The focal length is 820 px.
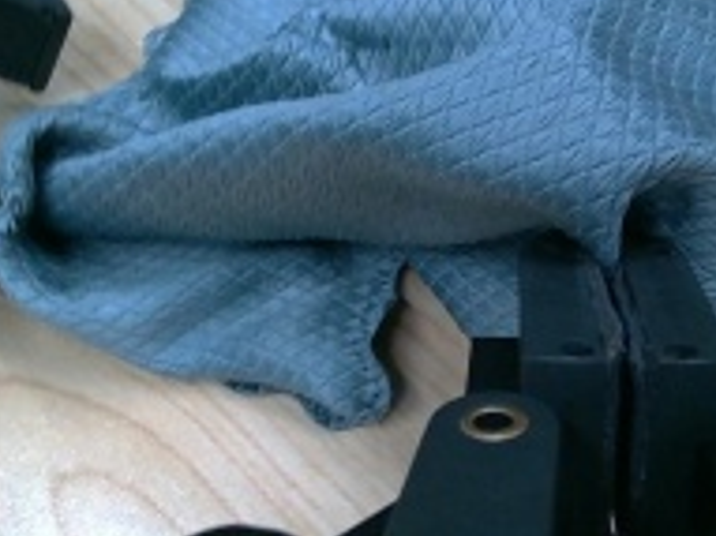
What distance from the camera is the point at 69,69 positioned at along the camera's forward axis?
0.175 meters

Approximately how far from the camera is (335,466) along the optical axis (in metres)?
0.122

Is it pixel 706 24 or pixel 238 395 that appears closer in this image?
pixel 706 24

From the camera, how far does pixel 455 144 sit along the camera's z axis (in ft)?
0.280

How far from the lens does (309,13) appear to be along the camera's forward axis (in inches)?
4.08

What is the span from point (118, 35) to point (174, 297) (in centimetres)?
8.7

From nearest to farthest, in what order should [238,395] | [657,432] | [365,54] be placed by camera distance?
[657,432]
[365,54]
[238,395]

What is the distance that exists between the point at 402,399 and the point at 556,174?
0.044m

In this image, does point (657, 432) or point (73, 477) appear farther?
point (73, 477)

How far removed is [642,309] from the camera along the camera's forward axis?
7.8 cm

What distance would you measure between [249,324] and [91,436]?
36mm

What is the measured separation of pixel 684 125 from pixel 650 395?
31 mm

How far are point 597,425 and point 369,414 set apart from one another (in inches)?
1.87

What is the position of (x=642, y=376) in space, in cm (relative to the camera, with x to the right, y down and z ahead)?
(2.6, 1.0, 7.1)

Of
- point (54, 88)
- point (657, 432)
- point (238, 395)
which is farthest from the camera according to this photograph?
point (54, 88)

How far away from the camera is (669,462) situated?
72mm

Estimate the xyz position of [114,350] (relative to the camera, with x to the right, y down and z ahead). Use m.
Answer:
(-0.035, 0.012, 0.130)

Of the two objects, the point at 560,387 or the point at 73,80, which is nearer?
the point at 560,387

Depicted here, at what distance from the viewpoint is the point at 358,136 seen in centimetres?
8.8

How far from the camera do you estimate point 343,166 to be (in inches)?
3.64

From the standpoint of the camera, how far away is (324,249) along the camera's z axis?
11.6 cm

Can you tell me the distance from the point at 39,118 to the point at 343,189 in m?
0.048

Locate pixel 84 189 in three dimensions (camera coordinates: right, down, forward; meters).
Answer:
(-0.033, -0.010, 0.110)
